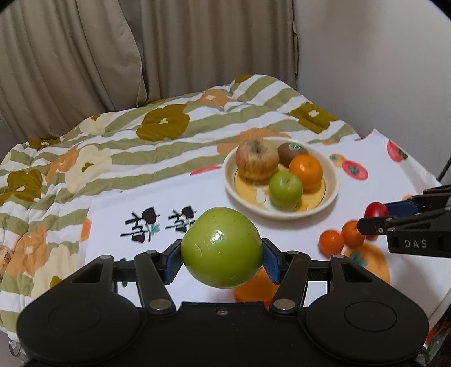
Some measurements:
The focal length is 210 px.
The width across the large green apple at pixel (222, 249) works out to 5 cm.
From the viewpoint of this photo, the large green apple at pixel (222, 249) is 11 cm away.
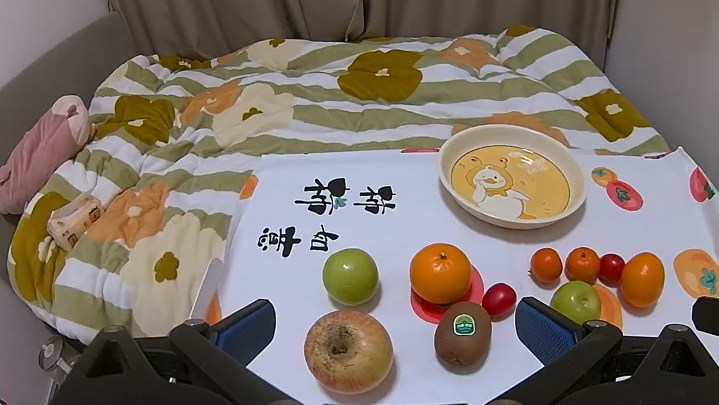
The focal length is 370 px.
The width across the green apple at pixel (350, 276) works out to 5 cm.
From the viewpoint of this photo, the cherry tomato at pixel (498, 299) is 34 cm away.
